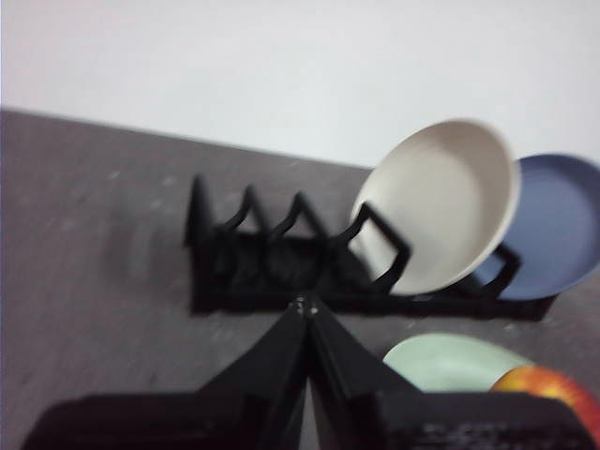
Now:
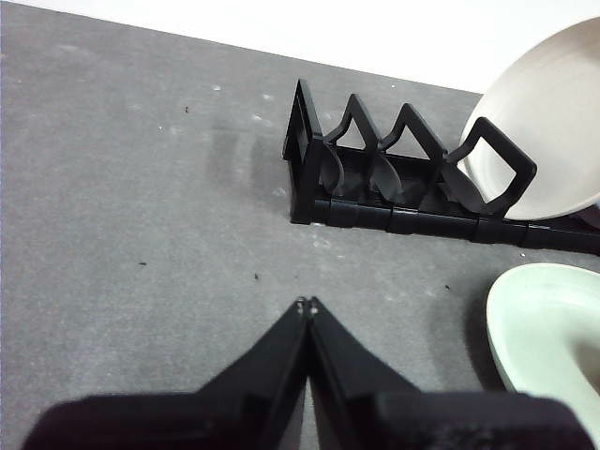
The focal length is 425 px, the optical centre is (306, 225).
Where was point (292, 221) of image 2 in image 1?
[191, 313]
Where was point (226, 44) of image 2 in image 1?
[126, 129]
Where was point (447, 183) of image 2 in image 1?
[340, 263]
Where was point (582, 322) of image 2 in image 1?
[462, 386]
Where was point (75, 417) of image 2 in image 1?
on the gripper
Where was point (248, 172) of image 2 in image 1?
[147, 263]
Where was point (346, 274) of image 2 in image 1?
hidden
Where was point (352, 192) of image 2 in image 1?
[249, 279]
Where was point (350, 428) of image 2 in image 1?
on the gripper
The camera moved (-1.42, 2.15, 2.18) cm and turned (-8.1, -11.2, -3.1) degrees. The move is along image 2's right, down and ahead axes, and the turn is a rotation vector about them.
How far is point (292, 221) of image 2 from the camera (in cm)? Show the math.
In image 1: (191, 313)
Lens distortion: small
With the camera's turn undone = (191, 313) rotated by (8.1, 11.2, 3.1) degrees = (275, 246)
Shift in y = 246 − 221 = 25 px
Pixels from centre = 246 − 225 = 21 px
Depth = (focal length × move down − pixels from centre × move ahead) ÷ shift = (425 × 2.15 − 21 × 2.18) ÷ 25 = (913.75 − 45.78) ÷ 25 = 867.97 ÷ 25 = 34.7 cm
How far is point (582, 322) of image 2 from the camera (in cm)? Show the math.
In image 1: (462, 386)
Lens distortion: small
With the camera's turn undone = (462, 386) rotated by (8.1, 11.2, 3.1) degrees = (547, 343)
Shift in x = 547 − 582 = -35 px
Pixels from centre = 547 − 306 = 241 px
Depth = (focal length × move right − pixels from centre × move ahead) ÷ shift = (425 × (-1.42) − 241 × 2.18) ÷ (-35) = (-603.5 − 525.38) ÷ (-35) = -1128.88 ÷ (-35) = 32.3 cm
